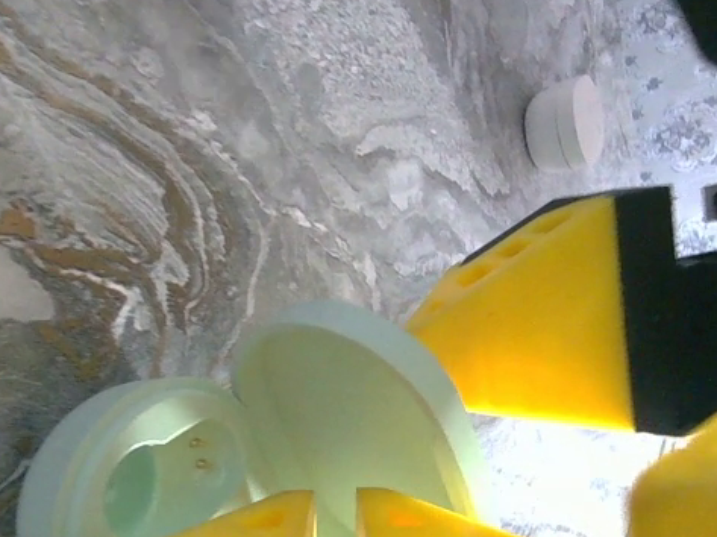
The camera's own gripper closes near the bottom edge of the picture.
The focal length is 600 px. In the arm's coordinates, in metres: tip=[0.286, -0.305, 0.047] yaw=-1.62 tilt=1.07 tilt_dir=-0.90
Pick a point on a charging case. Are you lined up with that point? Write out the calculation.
Charging case: pixel (288, 449)
Spot straight below the gripper: (194, 499)
Error right in the picture ~ 0.004 m
Error up in the picture ~ 0.010 m
Picture right, in the arm's axes = (cos(yaw), sin(yaw)) = (cos(-1.62), sin(-1.62)) = (-0.049, -0.999)
Picture up, in the arm's axes = (-sin(yaw), cos(yaw)) = (0.999, -0.049)
Move = error right * picture right + error up * picture up = 0.004 * (-0.049, -0.999) + 0.010 * (0.999, -0.049) = (0.010, -0.004) m
Goal = tip + move = (0.286, -0.305) + (0.010, -0.004) = (0.296, -0.309) m
Distance to move = sqrt(0.010**2 + (-0.004)**2) = 0.011 m
Lined up (within 0.02 m)? 0.011 < 0.02, so yes
